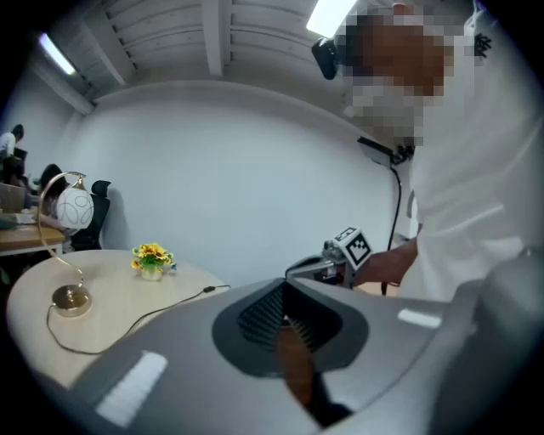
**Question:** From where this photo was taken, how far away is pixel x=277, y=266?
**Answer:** 1131 mm

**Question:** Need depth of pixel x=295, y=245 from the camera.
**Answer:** 1155 mm

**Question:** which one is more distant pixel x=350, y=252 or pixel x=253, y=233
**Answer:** pixel x=253, y=233

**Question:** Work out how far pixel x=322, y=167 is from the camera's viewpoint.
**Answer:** 1179 mm

